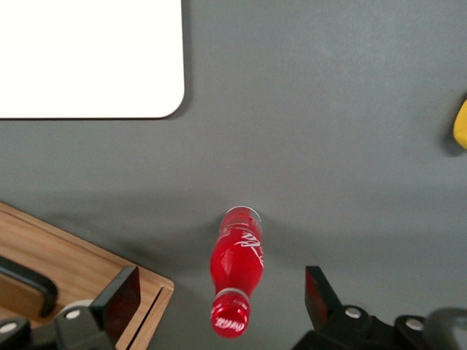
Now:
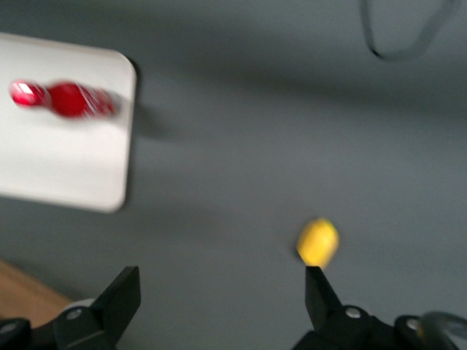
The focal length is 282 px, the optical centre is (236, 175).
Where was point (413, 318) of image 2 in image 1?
on the gripper
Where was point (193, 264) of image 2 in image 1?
[296, 182]
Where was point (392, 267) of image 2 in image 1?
out of view
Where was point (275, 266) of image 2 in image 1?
[417, 168]
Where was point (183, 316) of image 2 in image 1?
[288, 262]
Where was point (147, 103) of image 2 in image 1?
out of view
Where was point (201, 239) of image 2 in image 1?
[305, 142]
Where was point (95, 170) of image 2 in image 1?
[141, 61]
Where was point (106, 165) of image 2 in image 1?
[154, 49]
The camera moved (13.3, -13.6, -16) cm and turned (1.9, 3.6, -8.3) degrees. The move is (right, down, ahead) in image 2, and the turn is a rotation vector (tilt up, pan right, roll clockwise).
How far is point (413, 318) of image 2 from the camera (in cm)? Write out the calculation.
Match in image 1: it moves with the camera, so can't triangulate
Depth ≈ 9.1 cm
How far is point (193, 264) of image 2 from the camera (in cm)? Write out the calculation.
Match in image 1: (296, 182)
Lens distortion: small
Corrected for the turn = (296, 182) rotated by (-1.9, -3.6, 8.3) degrees = (276, 198)
Shift in x = 276 - 193 = 83 px
Pixels from centre = 276 - 236 = 40 px
Depth = (focal length · move right - pixels from centre · move ahead) / shift = (282 · 13.3 - 40 · (-16)) / 83 = (3750.6 - (-640)) / 83 = 4390.6 / 83 = 52.9 cm
